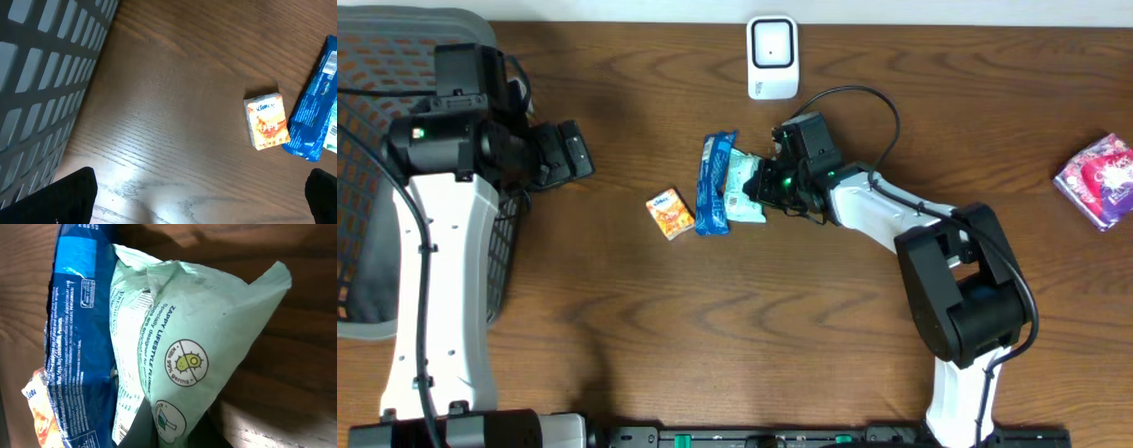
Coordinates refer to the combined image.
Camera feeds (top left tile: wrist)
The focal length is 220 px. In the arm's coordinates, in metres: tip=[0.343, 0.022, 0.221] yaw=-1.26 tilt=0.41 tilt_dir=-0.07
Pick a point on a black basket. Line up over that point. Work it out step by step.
Black basket: at (36, 54)
Spot straight below the gripper: (174, 113)
Gap right in the picture ≈ -0.092 m
Gap up in the picture ≈ 0.060 m
Picture right, in the arm's axes = (cos(yaw), sin(yaw)) = (cos(-1.26), sin(-1.26)) = (0.306, -0.952)
Picture up, in the arm's axes = (-sin(yaw), cos(yaw)) = (0.952, 0.306)
Move = gap right × picture right + gap up × picture up = -0.092 × (0.306, -0.952) + 0.060 × (0.952, 0.306) = (0.029, 0.106) m
Target = tip + move = (0.343, 0.022) + (0.029, 0.106) = (0.372, 0.128) m
Length of the move = √(0.029² + 0.106²) = 0.110 m
Lined up before moving (within 0.02 m)? 0.110 ≥ 0.02, so no
